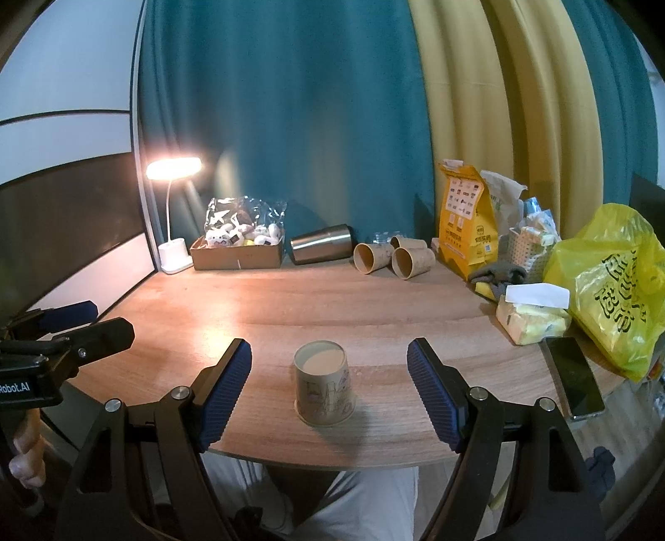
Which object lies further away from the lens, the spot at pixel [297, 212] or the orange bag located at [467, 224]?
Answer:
spot at pixel [297, 212]
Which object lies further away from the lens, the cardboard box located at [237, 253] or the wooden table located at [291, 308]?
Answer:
cardboard box
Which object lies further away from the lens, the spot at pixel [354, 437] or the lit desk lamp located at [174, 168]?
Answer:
lit desk lamp located at [174, 168]
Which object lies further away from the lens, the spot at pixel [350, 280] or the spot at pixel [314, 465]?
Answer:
spot at pixel [350, 280]
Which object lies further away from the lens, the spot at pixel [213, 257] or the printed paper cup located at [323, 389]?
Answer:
spot at pixel [213, 257]
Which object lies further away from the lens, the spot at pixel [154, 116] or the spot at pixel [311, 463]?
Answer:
spot at pixel [154, 116]
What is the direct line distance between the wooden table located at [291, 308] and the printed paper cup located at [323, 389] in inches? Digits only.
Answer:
10.3
